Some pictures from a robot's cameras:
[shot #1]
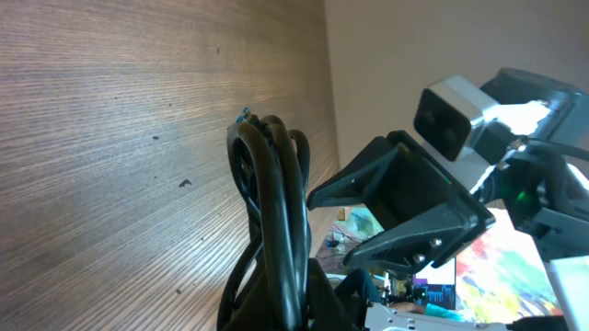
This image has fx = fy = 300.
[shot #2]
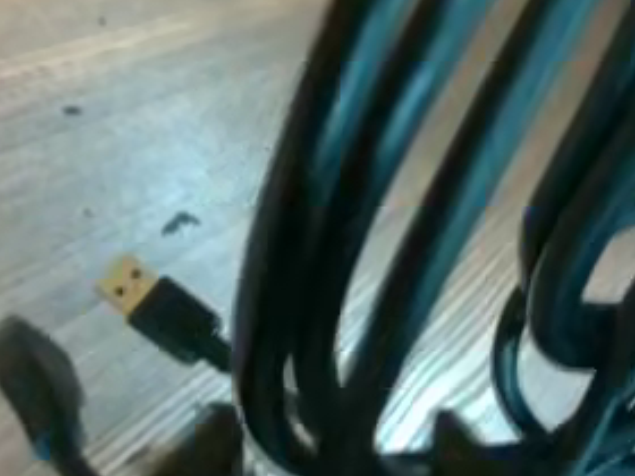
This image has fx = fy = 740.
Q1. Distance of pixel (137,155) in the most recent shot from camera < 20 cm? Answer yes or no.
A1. No

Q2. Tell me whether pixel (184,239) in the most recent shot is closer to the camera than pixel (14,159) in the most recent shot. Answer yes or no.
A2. No

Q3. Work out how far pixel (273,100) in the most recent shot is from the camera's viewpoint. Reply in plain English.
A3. Pixel (273,100) in the most recent shot appears at a camera distance of 35.8 cm.

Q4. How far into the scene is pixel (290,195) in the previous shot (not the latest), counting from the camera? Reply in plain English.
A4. From the lens, pixel (290,195) in the previous shot (not the latest) is about 7.5 cm away.

